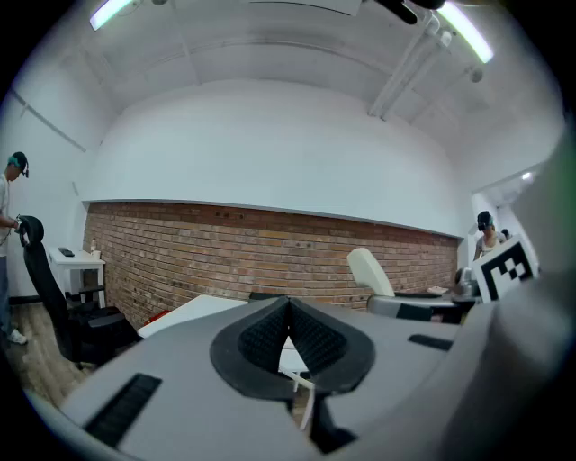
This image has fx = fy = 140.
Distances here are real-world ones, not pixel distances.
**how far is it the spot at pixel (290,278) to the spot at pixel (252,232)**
17.6 in

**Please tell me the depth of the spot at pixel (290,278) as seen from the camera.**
38.5 in

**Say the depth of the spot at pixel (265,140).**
38.2 in

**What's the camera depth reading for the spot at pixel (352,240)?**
42.3 in

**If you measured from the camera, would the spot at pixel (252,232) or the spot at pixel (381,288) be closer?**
the spot at pixel (381,288)

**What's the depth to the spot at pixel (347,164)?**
40.0 in

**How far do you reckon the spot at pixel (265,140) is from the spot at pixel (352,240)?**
42.9 in

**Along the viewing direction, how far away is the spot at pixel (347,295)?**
39.3 in

